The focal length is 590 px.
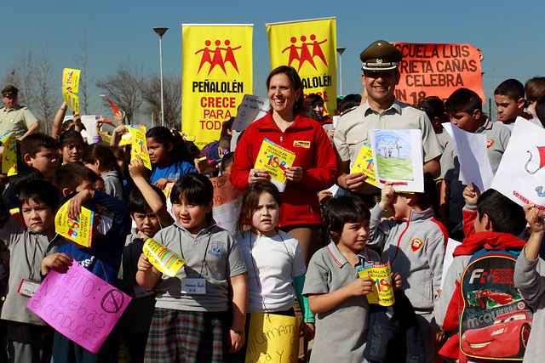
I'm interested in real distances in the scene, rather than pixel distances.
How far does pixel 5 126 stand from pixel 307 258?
7.10 meters

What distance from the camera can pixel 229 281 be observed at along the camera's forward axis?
391 centimetres

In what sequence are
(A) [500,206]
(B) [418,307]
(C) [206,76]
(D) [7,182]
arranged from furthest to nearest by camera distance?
(C) [206,76], (D) [7,182], (B) [418,307], (A) [500,206]

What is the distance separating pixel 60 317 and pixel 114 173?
2.06 metres

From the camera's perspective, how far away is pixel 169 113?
42.8 meters

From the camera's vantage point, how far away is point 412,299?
400 cm

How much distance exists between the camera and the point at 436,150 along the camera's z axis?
4.46 metres

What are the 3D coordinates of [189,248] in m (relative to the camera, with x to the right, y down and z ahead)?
(-0.53, 0.43, 3.80)

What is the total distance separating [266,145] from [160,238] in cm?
100

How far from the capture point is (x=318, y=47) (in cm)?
838

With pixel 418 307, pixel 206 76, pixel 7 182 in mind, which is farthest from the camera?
pixel 206 76

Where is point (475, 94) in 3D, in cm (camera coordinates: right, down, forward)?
(199, -85, 583)

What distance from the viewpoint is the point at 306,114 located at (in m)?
5.61

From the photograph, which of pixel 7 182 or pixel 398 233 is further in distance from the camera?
pixel 7 182

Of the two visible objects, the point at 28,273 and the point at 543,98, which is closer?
the point at 543,98

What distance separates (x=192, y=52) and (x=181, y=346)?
6.00 metres

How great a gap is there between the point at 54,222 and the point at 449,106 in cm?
378

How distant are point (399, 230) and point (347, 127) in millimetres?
997

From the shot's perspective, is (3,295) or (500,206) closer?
(500,206)

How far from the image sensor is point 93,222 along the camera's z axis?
3998 mm

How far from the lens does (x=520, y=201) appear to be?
3.09m

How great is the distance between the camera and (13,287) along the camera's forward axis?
4.27m

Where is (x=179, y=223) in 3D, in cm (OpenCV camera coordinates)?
(-62, 28, 394)
